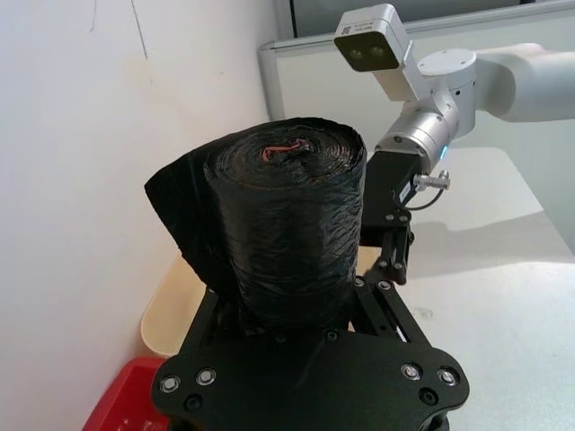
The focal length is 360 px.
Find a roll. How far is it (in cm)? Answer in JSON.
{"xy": [287, 224], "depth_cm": 9.1}
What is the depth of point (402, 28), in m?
0.250
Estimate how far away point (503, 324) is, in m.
0.429
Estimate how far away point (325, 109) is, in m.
0.979
